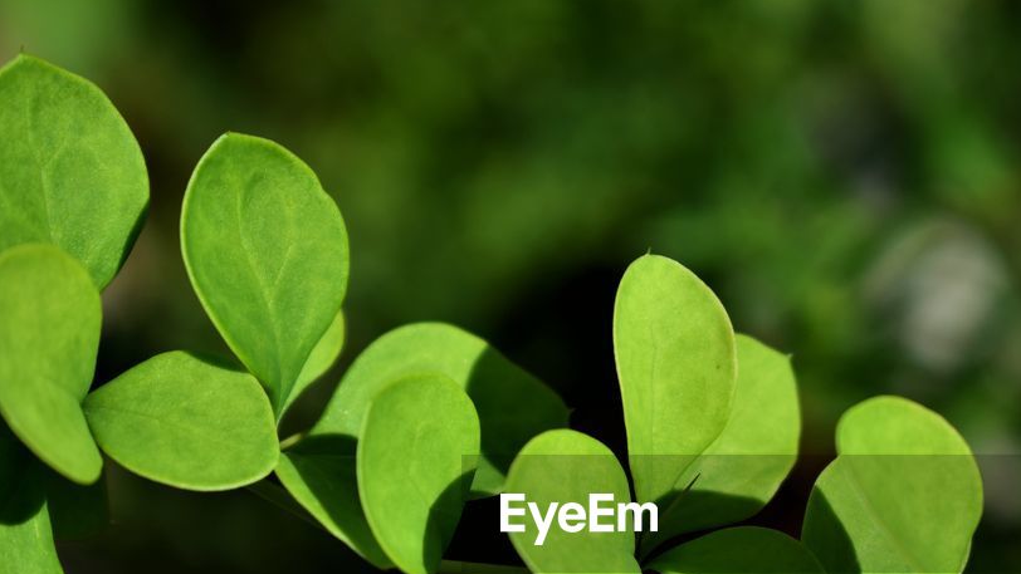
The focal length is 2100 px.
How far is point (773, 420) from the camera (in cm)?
18.1
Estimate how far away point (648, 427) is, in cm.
16.6
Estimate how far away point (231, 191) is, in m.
0.17
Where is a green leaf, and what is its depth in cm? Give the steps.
Position in the image: (265, 256)
Edge pixels: (240, 133), (288, 401)
Apparent span = √((288 - 240)² + (401 - 133)²) = 272 px
Real span ≈ 2.2 cm
Distance = focal length × real span / apparent span = 2100 × 2.2 / 272 = 17.0 cm
